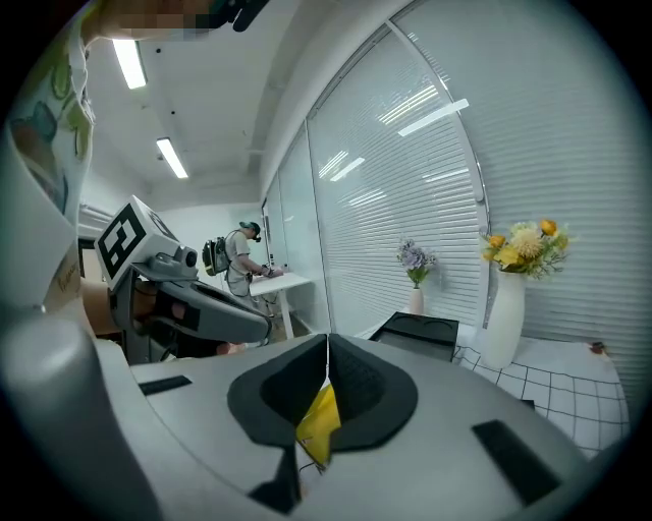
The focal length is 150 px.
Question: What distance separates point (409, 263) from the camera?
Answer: 49.1 cm

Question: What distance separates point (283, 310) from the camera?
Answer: 154.3 cm

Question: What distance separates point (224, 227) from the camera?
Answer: 332.7 cm

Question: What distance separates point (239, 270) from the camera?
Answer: 156.3 cm

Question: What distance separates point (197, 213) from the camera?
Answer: 299.4 cm

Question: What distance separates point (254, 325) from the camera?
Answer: 12.4 cm

